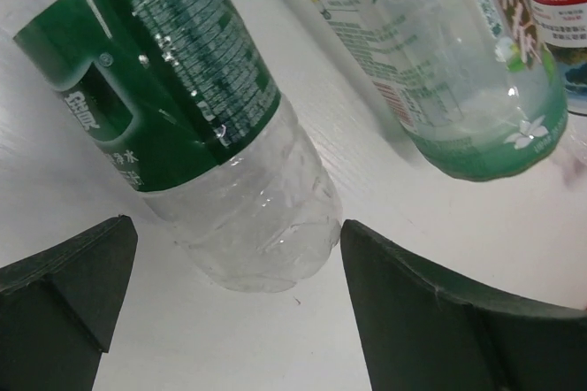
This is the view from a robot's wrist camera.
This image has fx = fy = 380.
Which way would a fan aimed from the red-labelled bottle located at (576, 28) at the dark green label located at (170, 82) push the air, right or left as seen by the camera? Answer: Left
In a depth map where nearer surfaces are rendered brighter, which of the red-labelled bottle located at (576, 28) or the dark green label located at (170, 82) would appear brighter? Answer: The dark green label
On a slide of this picture viewed from its reverse side, which way from the pale green bottle located at (444, 72) is the red-labelled bottle located at (576, 28), left or right? Answer: Left
From the camera's view, which of the two is not the leftmost: the pale green bottle located at (444, 72) or the dark green label located at (170, 82)? Answer: The pale green bottle
